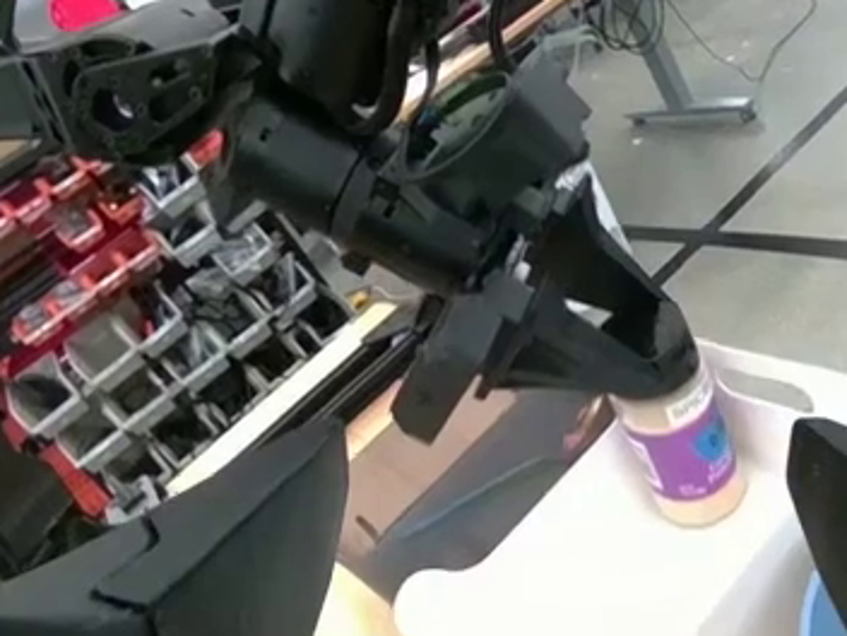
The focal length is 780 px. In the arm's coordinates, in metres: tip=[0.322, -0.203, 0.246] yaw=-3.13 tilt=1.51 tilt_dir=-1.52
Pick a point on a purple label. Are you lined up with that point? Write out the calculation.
Purple label: at (684, 451)
Spot straight below the gripper: below the picture
Error right in the picture ≈ -0.006 m
Error up in the picture ≈ 0.217 m
Picture right, in the arm's axes = (cos(yaw), sin(yaw)) = (cos(-3.13), sin(-3.13)) = (-1.000, -0.012)
Picture up, in the arm's axes = (-sin(yaw), cos(yaw)) = (0.012, -1.000)
Move = error right * picture right + error up * picture up = -0.006 * (-1.000, -0.012) + 0.217 * (0.012, -1.000) = (0.009, -0.217) m
Goal = tip + move = (0.322, -0.203) + (0.009, -0.217) = (0.331, -0.420) m
Length of the move = sqrt(0.009^2 + (-0.217)^2) = 0.217 m
Lined up (within 0.02 m)? 0.217 >= 0.02, so no
